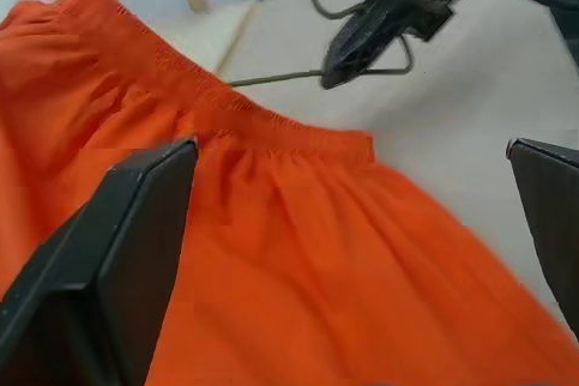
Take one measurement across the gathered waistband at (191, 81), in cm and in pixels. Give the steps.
Actual span ≈ 18.4 cm
Edge pixels: (55, 6), (317, 151)
Apparent span = √((317 - 55)² + (151 - 6)²) = 299 px
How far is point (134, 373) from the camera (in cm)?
7.0
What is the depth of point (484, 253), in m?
0.273
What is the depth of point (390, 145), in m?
0.400
